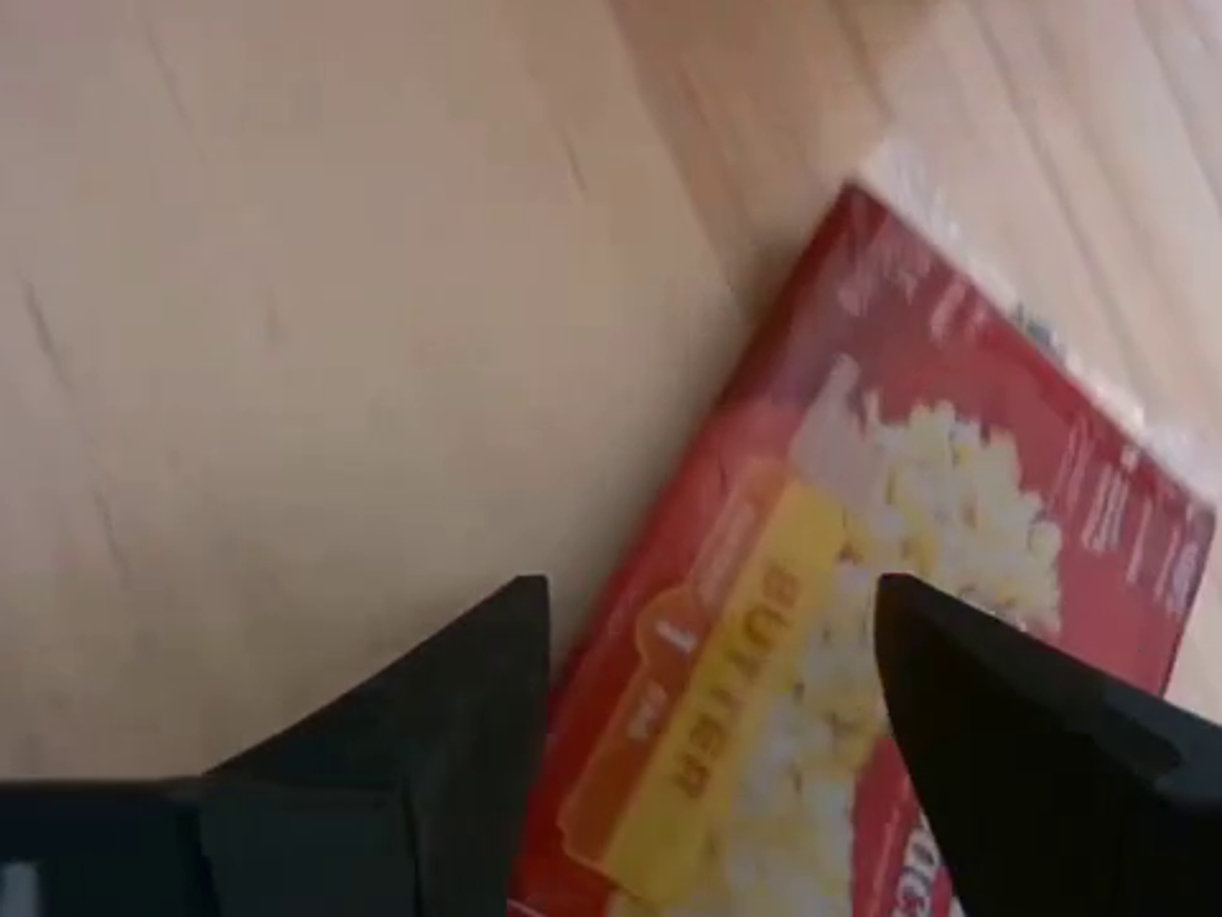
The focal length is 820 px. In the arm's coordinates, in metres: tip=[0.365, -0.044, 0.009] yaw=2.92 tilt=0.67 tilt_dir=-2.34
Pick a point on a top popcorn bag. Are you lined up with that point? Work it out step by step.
Top popcorn bag: at (912, 449)
Going straight down, the gripper lands at: (680, 605)
Error right in the picture ~ 0.045 m
Error up in the picture ~ 0.028 m
Picture right, in the arm's axes = (cos(yaw), sin(yaw)) = (cos(2.92), sin(2.92)) = (-0.976, 0.220)
Picture up, in the arm's axes = (-sin(yaw), cos(yaw)) = (-0.220, -0.976)
Move = error right * picture right + error up * picture up = 0.045 * (-0.976, 0.220) + 0.028 * (-0.220, -0.976) = (-0.050, -0.017) m
New position = tip + move = (0.365, -0.044) + (-0.050, -0.017) = (0.315, -0.061) m
Length of the move = sqrt((-0.050)**2 + (-0.017)**2) = 0.053 m
Lined up (within 0.02 m)? 0.053 >= 0.02, so no
